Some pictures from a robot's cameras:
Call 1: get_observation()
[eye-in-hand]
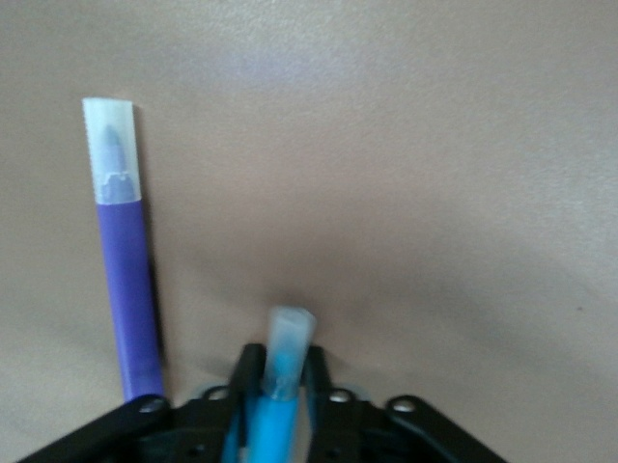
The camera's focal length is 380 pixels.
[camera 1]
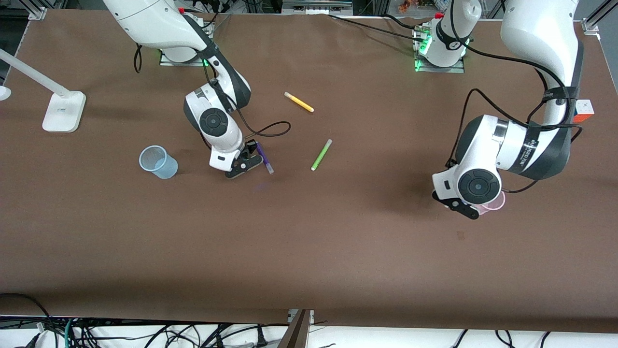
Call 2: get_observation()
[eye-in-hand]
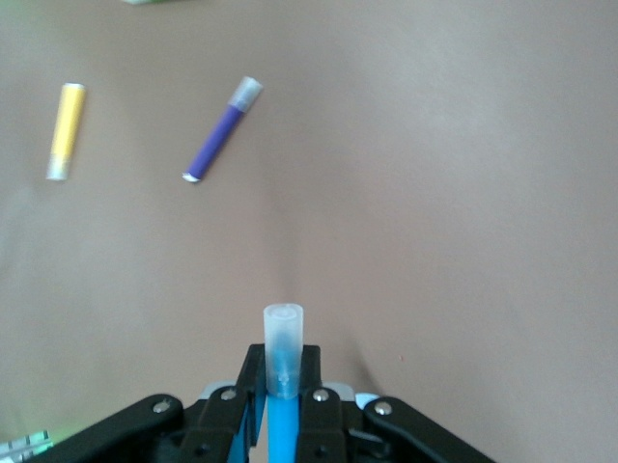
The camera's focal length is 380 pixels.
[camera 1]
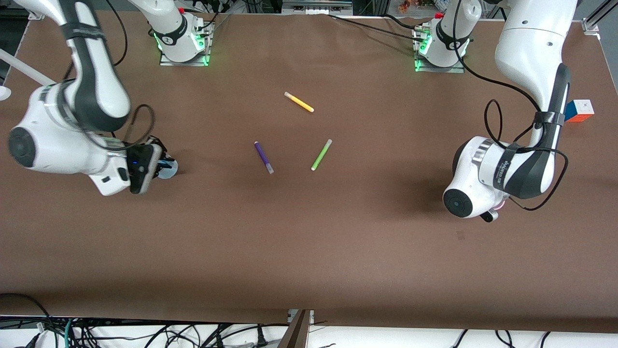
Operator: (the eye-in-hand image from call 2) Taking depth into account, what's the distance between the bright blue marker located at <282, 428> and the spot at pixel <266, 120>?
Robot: They're about 32.5 cm apart.
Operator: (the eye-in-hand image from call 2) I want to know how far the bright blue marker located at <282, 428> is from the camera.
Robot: About 14.0 cm.
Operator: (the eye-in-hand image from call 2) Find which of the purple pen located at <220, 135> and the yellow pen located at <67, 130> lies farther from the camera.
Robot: The yellow pen, I'd say.
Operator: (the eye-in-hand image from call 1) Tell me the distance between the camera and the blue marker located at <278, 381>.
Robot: Roughly 14.1 cm.
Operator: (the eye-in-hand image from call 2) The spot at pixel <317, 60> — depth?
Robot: Roughly 37.9 cm.
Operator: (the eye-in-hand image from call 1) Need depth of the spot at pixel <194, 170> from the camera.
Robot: 13.7 cm or so.
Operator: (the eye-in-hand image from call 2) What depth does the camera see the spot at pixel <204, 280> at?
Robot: Around 41.7 cm.
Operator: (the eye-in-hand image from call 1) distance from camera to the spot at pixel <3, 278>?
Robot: The camera is 15.1 cm from the spot at pixel <3, 278>.
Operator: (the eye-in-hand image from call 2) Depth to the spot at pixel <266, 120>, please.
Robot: That's 39.8 cm.
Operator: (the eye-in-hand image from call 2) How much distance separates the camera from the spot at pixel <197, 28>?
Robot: It's 43.8 cm away.
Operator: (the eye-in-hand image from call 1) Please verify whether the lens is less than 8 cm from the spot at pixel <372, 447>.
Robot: no
